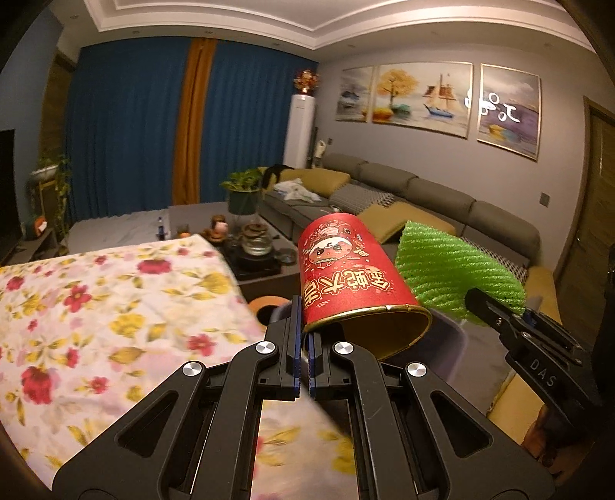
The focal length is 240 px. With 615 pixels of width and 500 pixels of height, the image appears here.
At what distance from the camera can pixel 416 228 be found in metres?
0.163

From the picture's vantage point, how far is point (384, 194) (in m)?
2.017

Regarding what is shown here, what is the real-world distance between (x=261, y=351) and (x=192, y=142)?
10.549 ft

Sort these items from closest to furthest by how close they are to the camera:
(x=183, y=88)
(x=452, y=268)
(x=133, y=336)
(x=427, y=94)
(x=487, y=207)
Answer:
(x=452, y=268), (x=133, y=336), (x=487, y=207), (x=427, y=94), (x=183, y=88)

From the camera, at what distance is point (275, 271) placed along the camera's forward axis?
1074 millimetres

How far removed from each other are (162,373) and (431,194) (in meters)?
2.086

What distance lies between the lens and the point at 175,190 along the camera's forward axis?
2750 mm

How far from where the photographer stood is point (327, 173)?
2.700 meters

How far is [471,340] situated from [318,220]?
26.04 inches

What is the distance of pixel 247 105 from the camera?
9.082 ft

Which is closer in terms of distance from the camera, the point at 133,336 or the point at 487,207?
the point at 133,336

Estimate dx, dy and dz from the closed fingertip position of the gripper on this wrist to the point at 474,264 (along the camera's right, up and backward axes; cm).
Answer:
(12.5, 2.0, -0.8)

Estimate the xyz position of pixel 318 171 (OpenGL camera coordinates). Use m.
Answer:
(0.170, 0.898, -2.778)

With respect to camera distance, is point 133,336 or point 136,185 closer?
point 133,336

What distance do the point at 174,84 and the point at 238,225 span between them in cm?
242.4

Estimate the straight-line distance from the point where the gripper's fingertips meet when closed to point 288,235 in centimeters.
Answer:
218.8

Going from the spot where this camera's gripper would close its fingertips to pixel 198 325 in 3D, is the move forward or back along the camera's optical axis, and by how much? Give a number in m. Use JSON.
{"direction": "forward", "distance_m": 0.173}

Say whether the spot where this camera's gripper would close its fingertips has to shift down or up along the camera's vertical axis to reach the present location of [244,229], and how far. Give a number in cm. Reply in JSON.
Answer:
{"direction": "up", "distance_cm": 10.1}

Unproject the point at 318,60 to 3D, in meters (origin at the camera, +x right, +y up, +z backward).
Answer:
(0.224, 2.900, -2.839)

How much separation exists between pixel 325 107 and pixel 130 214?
3.130 metres

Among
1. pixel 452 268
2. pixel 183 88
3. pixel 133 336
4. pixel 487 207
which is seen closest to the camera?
pixel 452 268

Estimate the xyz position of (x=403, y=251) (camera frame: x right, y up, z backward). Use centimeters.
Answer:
(7.3, -0.5, -16.2)

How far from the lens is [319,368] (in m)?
0.074

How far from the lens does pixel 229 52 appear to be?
7.405ft

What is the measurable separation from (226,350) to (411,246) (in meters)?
0.254

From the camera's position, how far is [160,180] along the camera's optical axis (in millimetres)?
2557

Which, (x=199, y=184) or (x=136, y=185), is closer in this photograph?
(x=136, y=185)
